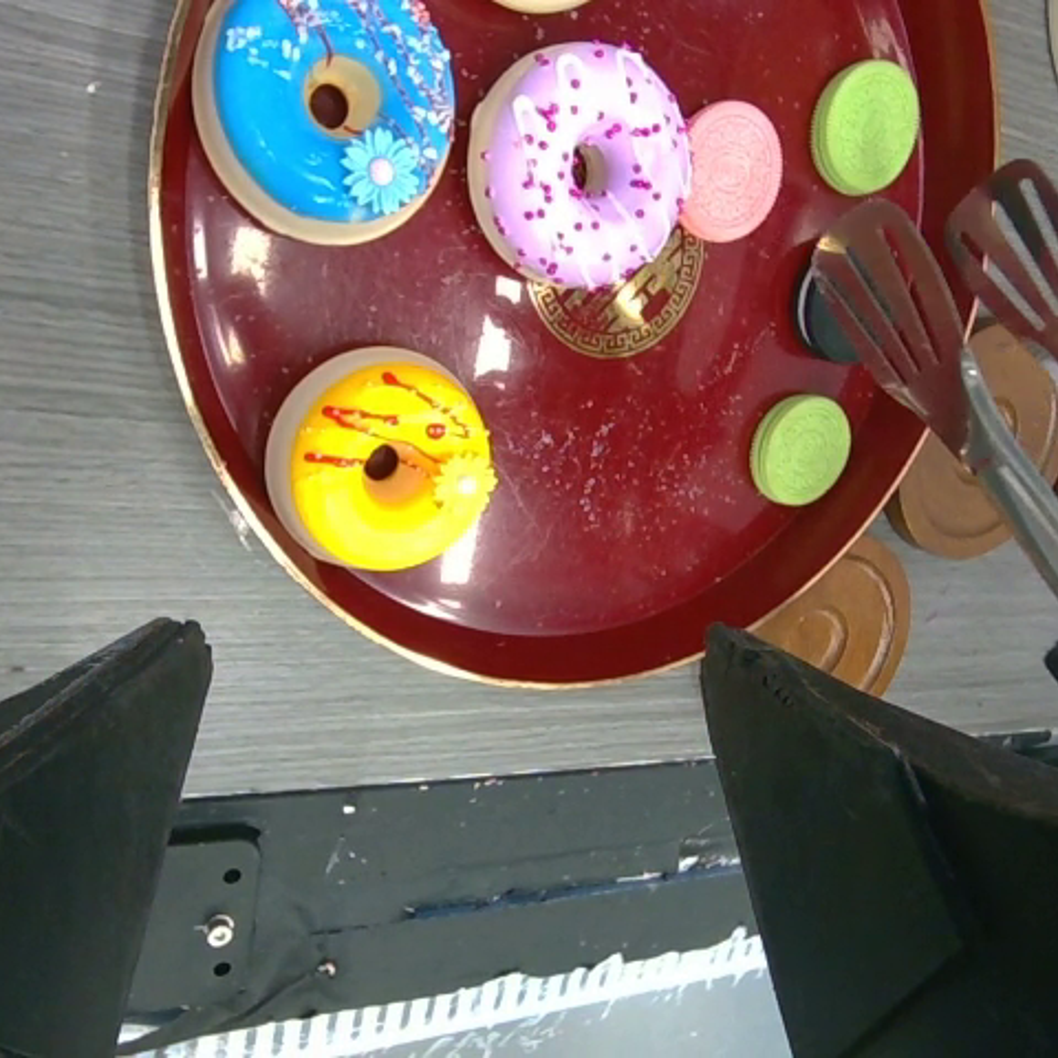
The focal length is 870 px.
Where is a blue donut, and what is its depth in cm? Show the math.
Position in the image: (347, 175)
Endpoints: (217, 112), (452, 112)
Apparent size = 452 - 217 = 235 px
Real size ~ 6.0 cm
Distance from the camera = focal length * real size / apparent size = 870 * 6.0 / 235 = 22.2 cm
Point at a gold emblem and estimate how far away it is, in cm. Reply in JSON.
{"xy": [622, 320], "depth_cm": 30.0}
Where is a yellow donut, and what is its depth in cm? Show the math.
Position in the image: (382, 474)
Endpoints: (300, 540), (457, 383)
Apparent size = sqrt((457 - 300)**2 + (540 - 383)**2) = 222 px
Real size ~ 6.6 cm
Distance from the camera = focal length * real size / apparent size = 870 * 6.6 / 222 = 25.9 cm
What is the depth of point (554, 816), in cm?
36.4
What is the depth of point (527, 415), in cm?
29.7
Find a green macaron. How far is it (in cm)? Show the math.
Position in the image: (803, 435)
Endpoints: (800, 395), (800, 505)
Apparent size = 505 - 395 = 110 px
Real size ~ 4.5 cm
Distance from the camera = focal length * real size / apparent size = 870 * 4.5 / 110 = 35.6 cm
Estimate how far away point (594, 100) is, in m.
0.240
